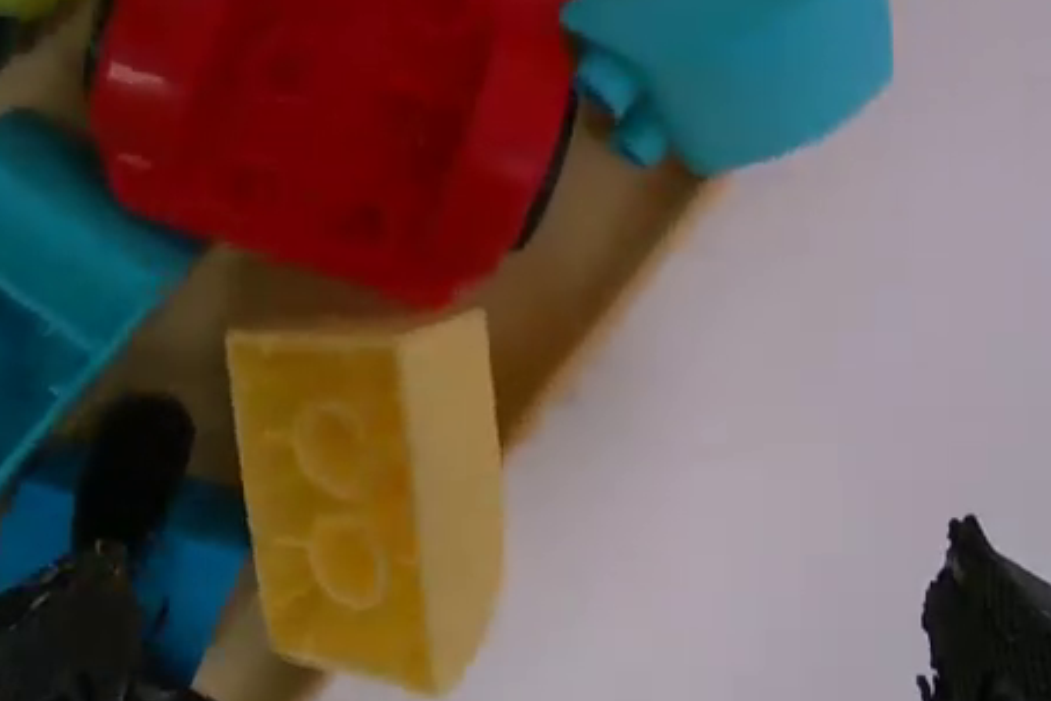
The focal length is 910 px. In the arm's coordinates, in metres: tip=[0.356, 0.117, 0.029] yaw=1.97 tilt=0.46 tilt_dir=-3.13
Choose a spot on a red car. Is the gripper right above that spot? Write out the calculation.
Red car: pixel (377, 5)
Where the gripper would land: (490, 516)
Offset right in the picture: about -0.014 m
Offset up in the picture: about 0.067 m
Picture right, in the arm's axes = (cos(yaw), sin(yaw)) = (cos(1.97), sin(1.97)) = (-0.389, 0.921)
Picture up, in the arm's axes = (-sin(yaw), cos(yaw)) = (-0.921, -0.389)
Move = offset right * picture right + offset up * picture up = -0.014 * (-0.389, 0.921) + 0.067 * (-0.921, -0.389) = (-0.056, -0.039) m
New position = tip + move = (0.356, 0.117) + (-0.056, -0.039) = (0.300, 0.078) m
Distance to move = sqrt((-0.056)^2 + (-0.039)^2) = 0.068 m
Lined up (within 0.02 m)? 0.068 >= 0.02, so no
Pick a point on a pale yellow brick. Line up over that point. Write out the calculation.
Pale yellow brick: pixel (372, 500)
Where the gripper would land: (490, 516)
Offset right in the picture: about -0.016 m
Offset up in the picture: about 0.003 m
Picture right, in the arm's axes = (cos(yaw), sin(yaw)) = (cos(1.97), sin(1.97)) = (-0.389, 0.921)
Picture up, in the arm's axes = (-sin(yaw), cos(yaw)) = (-0.921, -0.389)
Move = offset right * picture right + offset up * picture up = -0.016 * (-0.389, 0.921) + 0.003 * (-0.921, -0.389) = (0.003, -0.016) m
New position = tip + move = (0.356, 0.117) + (0.003, -0.016) = (0.359, 0.101) m
Distance to move = sqrt(0.003^2 + (-0.016)^2) = 0.016 m
Lined up already (within 0.02 m)? 0.016 < 0.02, so yes
